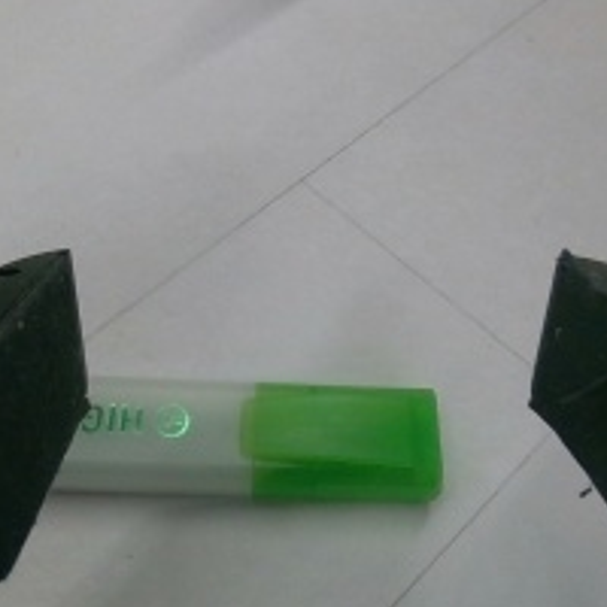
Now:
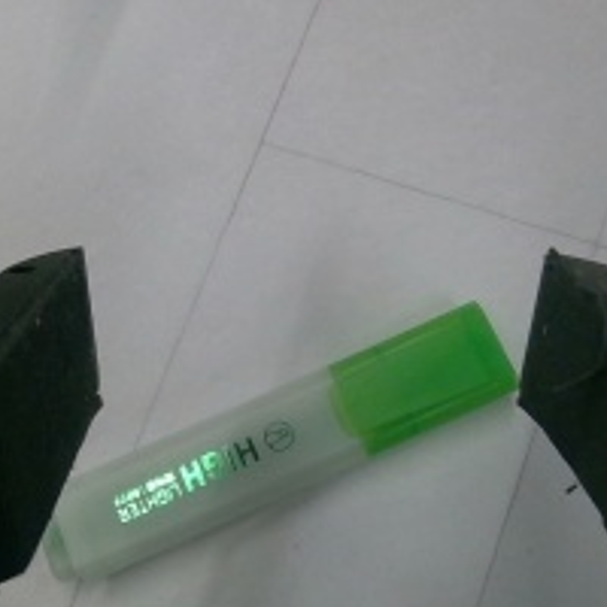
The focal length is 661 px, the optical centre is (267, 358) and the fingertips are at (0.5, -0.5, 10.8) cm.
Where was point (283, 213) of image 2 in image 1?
[290, 243]
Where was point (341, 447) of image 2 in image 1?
[230, 463]
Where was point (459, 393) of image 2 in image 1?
[379, 465]
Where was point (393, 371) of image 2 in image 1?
[317, 416]
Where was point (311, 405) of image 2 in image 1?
[219, 407]
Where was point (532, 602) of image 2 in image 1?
out of view
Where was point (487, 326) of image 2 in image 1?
[433, 413]
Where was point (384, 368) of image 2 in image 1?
[310, 408]
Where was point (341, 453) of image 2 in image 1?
[228, 470]
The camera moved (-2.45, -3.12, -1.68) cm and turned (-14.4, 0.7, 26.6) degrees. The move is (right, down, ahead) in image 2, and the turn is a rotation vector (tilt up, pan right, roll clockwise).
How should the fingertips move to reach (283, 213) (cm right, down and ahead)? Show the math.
Match in image 1: (290, 243)
Lens distortion: small
Without the rotation = (290, 243) rotated by (14.4, -0.7, -26.6) degrees = (185, 70)
Parallax in y = 70 - 213 = -143 px
Pixels from centre = 70 - 358 = -288 px
Depth = (focal length · move down - pixels from centre · move ahead) / parallax = (661 · (-3.12) - (-288) · (-1.68)) / (-143) = (-2062.32 - 483.84) / (-143) = -2546.16 / (-143) = 17.8 cm
Right of the camera = (x - centre x) · depth / focal length = (283 - 267) · 17.8 / 661 = 0.4 cm
Down from the camera = (y - centre y) · depth / focal length = (213 - 358) · 17.8 / 661 = -3.9 cm
Offset = (right, down, depth) - fingertips = (0.4, -3.9, 17.8) - (0.5, -0.5, 10.8) = (-0.1, -3.4, 7.0) cm
Between the fingers? no
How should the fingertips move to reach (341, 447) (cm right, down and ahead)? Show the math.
Match in image 1: (230, 463)
Lens distortion: small
Without the rotation = (230, 463) rotated by (14.4, -0.7, -26.6) degrees = (235, 309)
Parallax in y = 309 - 447 = -138 px
Pixels from centre = 309 - 358 = -49 px
Depth = (focal length · move down - pixels from centre · move ahead) / parallax = (661 · (-3.12) - (-49) · (-1.68)) / (-138) = (-2062.32 - 82.32) / (-138) = -2144.64 / (-138) = 15.5 cm
Right of the camera = (x - centre x) · depth / focal length = (341 - 267) · 15.5 / 661 = 1.7 cm
Down from the camera = (y - centre y) · depth / focal length = (447 - 358) · 15.5 / 661 = 2.1 cm
Offset = (right, down, depth) - fingertips = (1.7, 2.1, 15.5) - (0.5, -0.5, 10.8) = (1.2, 2.6, 4.7) cm
Between the fingers? no
